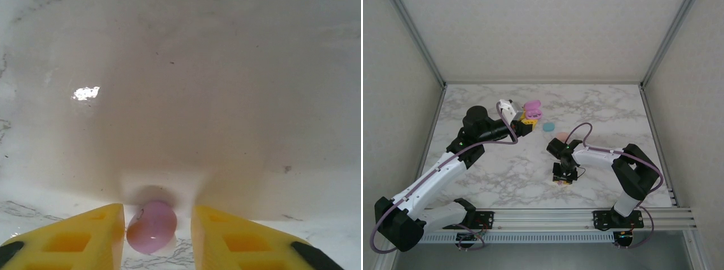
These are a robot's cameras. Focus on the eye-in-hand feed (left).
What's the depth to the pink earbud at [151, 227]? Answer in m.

0.091 metres.

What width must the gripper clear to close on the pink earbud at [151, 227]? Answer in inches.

0.7 inches.

